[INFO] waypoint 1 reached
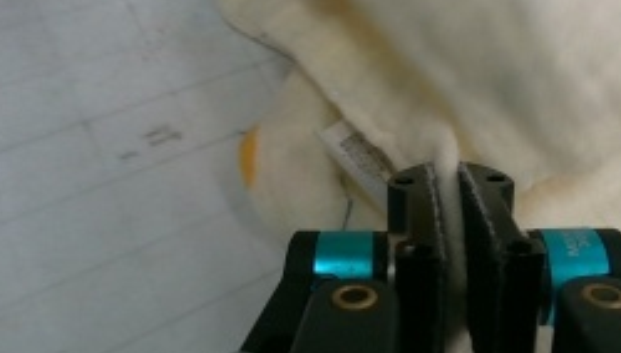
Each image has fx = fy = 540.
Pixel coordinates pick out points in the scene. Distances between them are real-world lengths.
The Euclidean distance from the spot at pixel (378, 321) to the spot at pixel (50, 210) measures 0.101 m.
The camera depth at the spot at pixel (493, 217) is 0.081 m.
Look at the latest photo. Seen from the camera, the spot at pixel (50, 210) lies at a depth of 0.137 m.
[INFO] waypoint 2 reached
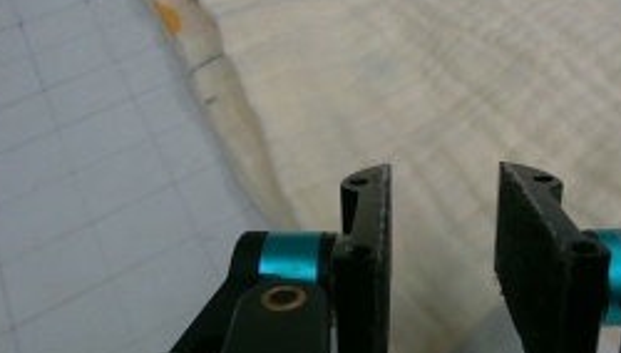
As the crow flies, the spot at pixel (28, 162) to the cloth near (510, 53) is 0.153 m.
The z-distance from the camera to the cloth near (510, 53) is 0.173 m.
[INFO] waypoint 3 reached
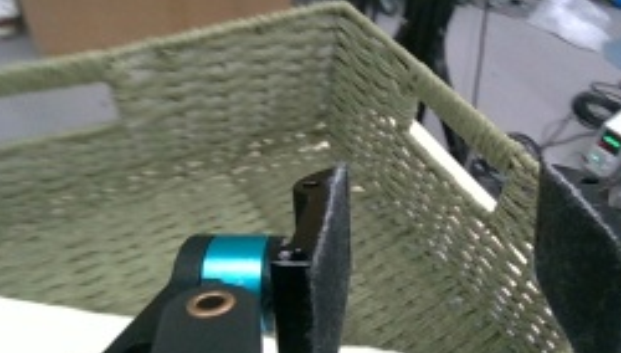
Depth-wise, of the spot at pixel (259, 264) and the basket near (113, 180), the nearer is the spot at pixel (259, 264).
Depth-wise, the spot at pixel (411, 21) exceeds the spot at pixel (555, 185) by 1.142 m.
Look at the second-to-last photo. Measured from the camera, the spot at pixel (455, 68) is 0.172 m away.
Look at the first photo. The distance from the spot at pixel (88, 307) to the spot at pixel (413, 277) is 0.082 m.
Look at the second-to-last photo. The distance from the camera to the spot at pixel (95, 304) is 0.142 m.
